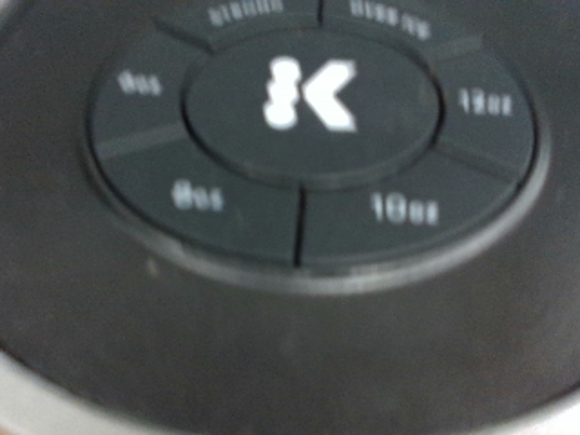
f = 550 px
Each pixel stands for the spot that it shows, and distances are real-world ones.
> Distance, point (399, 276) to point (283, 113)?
Around 34 mm, point to point.
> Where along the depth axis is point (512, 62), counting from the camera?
Somewhere near 97 mm.
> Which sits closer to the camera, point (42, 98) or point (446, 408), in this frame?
That's point (446, 408).
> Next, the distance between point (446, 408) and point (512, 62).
They're about 65 mm apart.
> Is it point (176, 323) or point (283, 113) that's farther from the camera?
Point (283, 113), I'd say.
